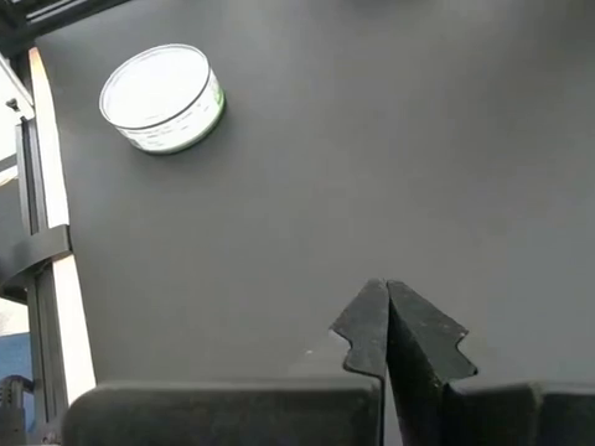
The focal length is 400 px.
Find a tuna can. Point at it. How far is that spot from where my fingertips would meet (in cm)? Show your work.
Where the fingertips would meet: at (387, 293), depth ≈ 10.9 cm
Tuna can: at (163, 94), depth ≈ 29.1 cm
Ahead = object depth − fingertip depth = 29.1 − 10.9 = 18.2 cm
Right of the fingertips ≈ -14.5 cm
Down from the fingertips ≈ -11.3 cm
Distance = √(ahead² + right² + down²) = √(18.2² + (-14.5)² + (-11.3)²) = 25.9 cm
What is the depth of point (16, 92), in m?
0.351
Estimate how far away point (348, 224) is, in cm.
25.3
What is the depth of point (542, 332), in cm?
20.6
